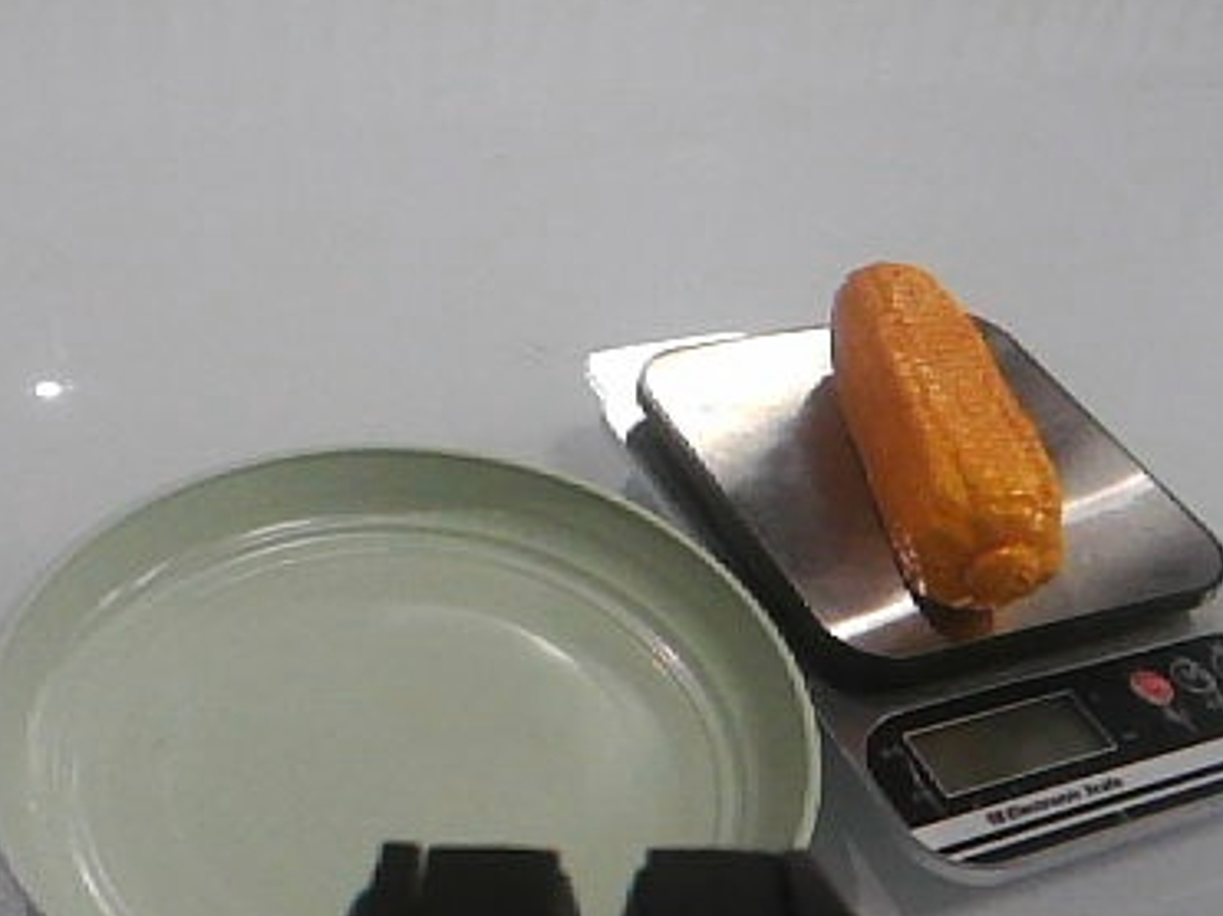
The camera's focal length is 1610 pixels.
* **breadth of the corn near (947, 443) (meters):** 0.04
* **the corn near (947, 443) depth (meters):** 0.42
